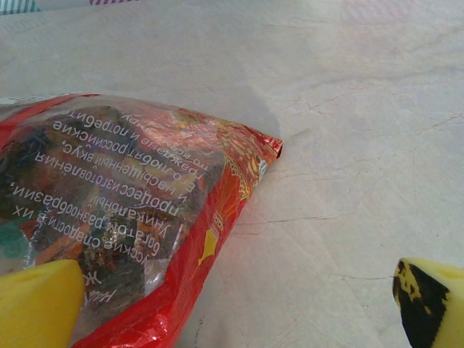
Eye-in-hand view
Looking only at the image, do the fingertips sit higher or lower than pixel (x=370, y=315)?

higher

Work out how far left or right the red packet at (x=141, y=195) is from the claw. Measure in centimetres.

left by 3.8 centimetres

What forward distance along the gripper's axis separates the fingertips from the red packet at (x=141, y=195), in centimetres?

3.8 centimetres

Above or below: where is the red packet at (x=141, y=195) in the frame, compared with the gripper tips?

above

